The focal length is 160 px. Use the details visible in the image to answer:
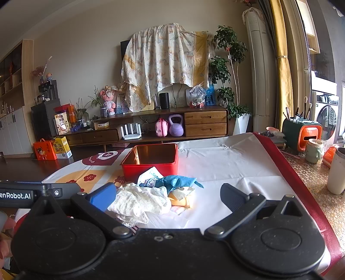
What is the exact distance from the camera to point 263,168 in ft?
1.601

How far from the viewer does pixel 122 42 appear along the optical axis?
1.714 metres

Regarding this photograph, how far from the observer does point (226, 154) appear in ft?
2.062

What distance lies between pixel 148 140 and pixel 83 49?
5.627 feet

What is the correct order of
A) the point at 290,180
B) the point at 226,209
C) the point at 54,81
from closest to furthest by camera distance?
the point at 226,209 → the point at 290,180 → the point at 54,81

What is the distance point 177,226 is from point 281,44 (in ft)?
6.199

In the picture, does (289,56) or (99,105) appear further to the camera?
(99,105)

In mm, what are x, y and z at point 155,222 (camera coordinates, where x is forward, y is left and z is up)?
(317, 29, -164)

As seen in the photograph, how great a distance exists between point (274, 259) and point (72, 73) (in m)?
2.703

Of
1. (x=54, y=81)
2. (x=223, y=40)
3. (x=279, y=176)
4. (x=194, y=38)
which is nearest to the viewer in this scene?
(x=279, y=176)

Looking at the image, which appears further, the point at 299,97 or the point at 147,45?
the point at 147,45

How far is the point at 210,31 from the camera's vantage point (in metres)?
1.608

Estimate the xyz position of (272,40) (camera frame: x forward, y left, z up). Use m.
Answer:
(1.207, -1.159, 1.193)

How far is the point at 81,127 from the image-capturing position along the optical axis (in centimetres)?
206.5

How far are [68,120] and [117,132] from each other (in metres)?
0.979

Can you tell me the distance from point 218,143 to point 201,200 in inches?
16.51

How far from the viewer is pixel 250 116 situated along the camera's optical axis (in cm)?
178.9

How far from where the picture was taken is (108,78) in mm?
1959

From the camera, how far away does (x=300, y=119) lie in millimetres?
536

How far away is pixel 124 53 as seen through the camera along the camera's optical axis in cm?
174.6

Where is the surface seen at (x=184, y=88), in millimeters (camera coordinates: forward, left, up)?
(1986, -203, 757)

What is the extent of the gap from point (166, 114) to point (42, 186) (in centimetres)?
186.4

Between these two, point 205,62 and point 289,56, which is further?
point 205,62
